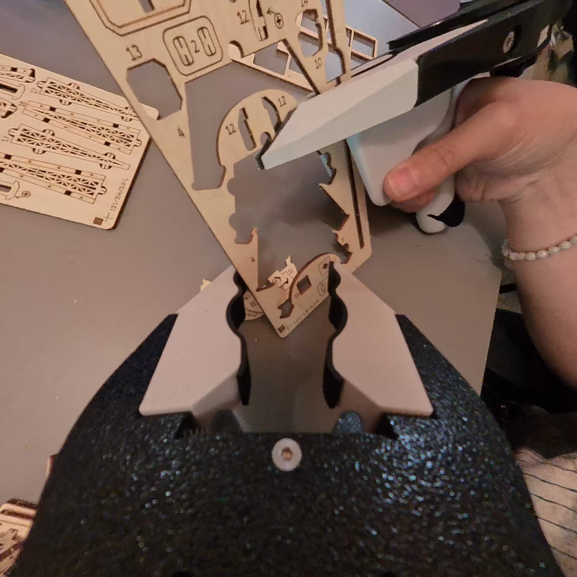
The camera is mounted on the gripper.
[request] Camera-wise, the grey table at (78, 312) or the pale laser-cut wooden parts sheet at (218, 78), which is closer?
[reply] the grey table
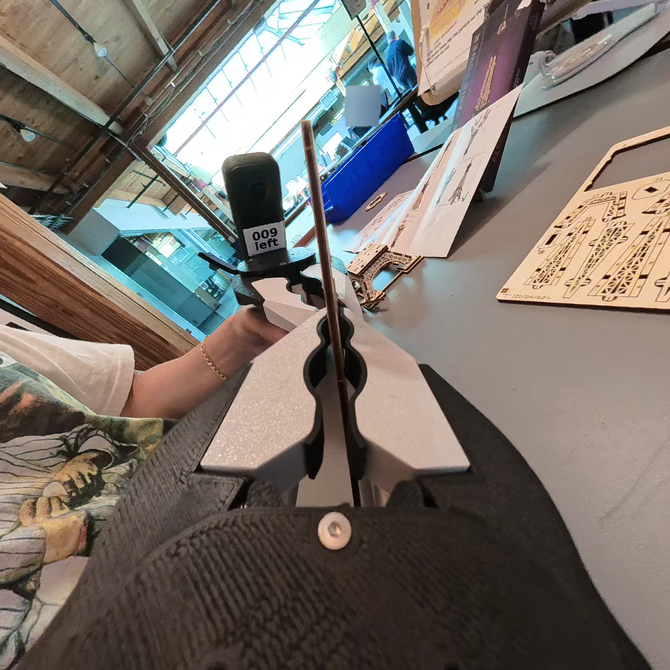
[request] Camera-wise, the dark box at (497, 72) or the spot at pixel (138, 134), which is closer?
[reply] the dark box at (497, 72)
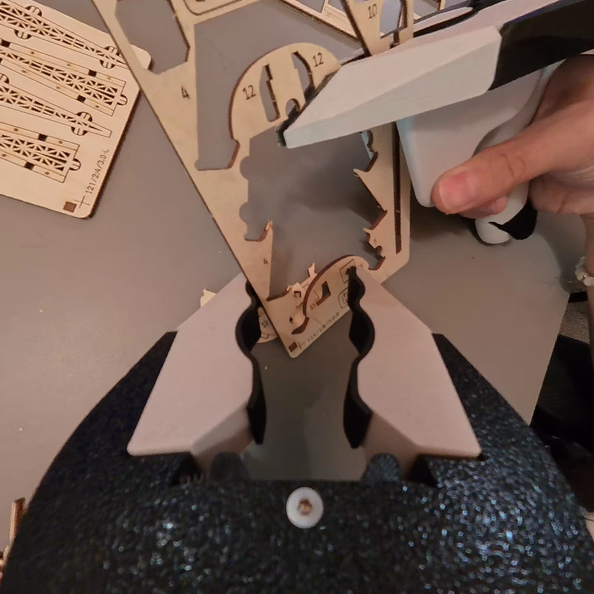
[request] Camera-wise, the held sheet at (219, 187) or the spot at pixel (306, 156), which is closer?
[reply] the held sheet at (219, 187)
